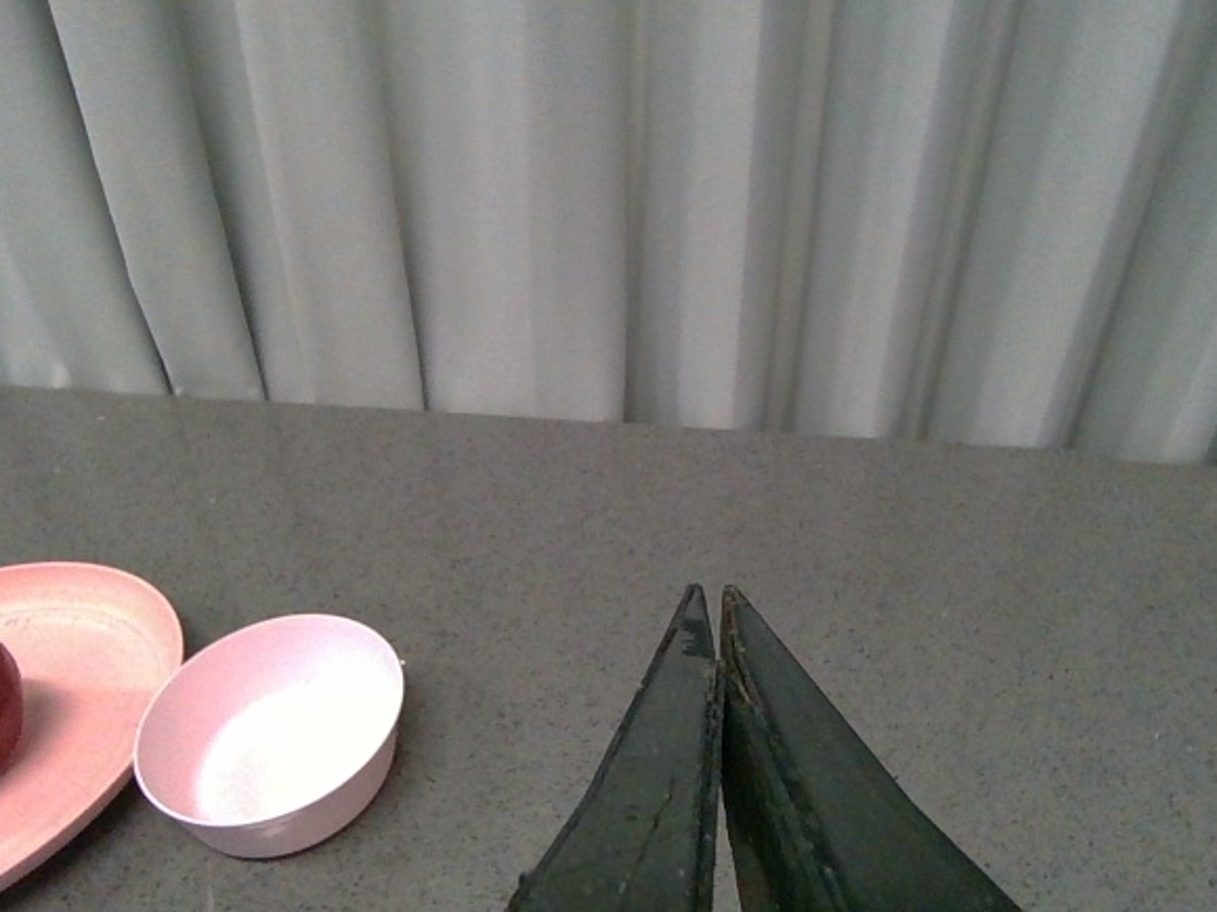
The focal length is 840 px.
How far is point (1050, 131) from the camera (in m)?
0.579
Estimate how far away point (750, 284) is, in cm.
64.2
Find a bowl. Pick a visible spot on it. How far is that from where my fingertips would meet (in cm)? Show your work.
Where the fingertips would meet: pixel (687, 606), depth ≈ 10.0 cm
Bowl: pixel (269, 730), depth ≈ 42.2 cm
Forward = object depth − fingertip depth = 42.2 − 10.0 = 32.2 cm
Right of the fingertips ≈ -18.7 cm
Down from the fingertips ≈ 13.6 cm
Total distance = √(forward² + right² + down²) = √(32.2² + (-18.7)² + 13.6²) = 39.6 cm
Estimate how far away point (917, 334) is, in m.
0.669
